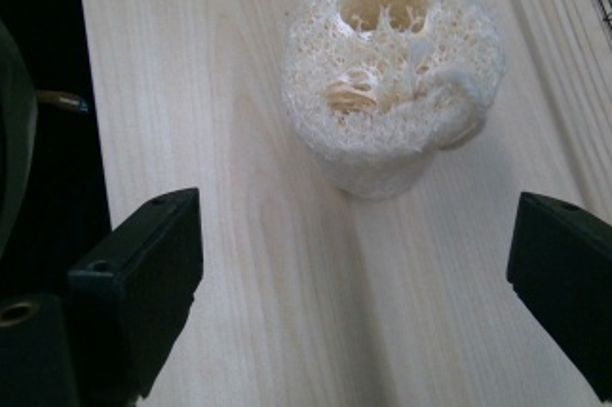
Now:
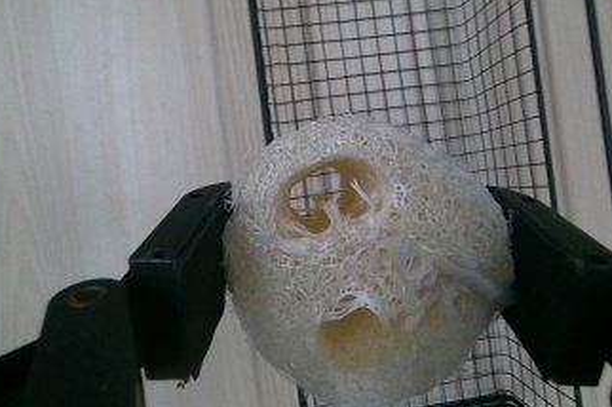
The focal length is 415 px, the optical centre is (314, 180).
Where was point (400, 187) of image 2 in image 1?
moved
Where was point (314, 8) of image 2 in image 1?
out of view
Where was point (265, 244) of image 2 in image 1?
moved
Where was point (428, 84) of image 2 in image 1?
out of view
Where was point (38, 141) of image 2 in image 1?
out of view
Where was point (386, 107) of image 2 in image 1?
out of view
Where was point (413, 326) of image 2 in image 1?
moved
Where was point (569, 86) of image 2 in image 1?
out of view
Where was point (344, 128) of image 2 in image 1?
moved
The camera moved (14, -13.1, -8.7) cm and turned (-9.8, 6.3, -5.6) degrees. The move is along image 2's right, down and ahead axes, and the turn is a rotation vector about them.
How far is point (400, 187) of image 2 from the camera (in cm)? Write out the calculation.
Match in image 1: it moved, so can't triangulate
Estimated depth ~ 7.9 cm
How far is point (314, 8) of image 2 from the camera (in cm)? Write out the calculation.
Match in image 1: out of view, so can't triangulate
Estimated depth ~ 28.6 cm
